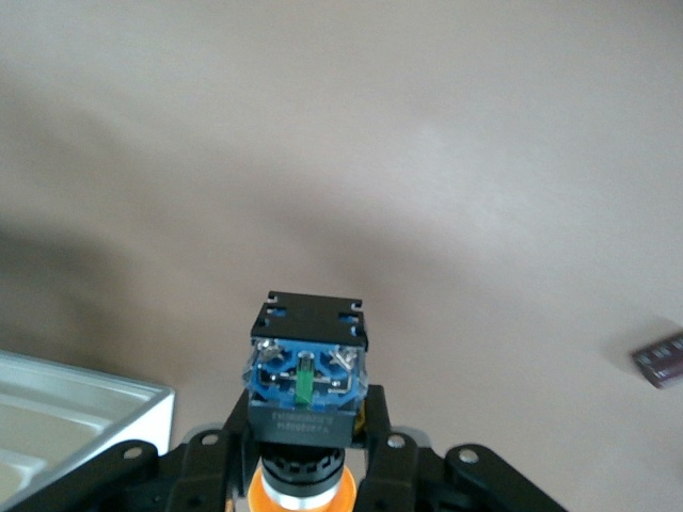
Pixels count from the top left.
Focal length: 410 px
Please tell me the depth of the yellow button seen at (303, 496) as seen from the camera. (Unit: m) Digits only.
0.139
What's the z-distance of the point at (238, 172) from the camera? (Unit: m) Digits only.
0.399
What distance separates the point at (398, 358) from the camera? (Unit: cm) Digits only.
39.7
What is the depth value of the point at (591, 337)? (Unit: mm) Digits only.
365
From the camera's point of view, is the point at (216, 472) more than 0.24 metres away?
No
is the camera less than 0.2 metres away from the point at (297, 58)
No
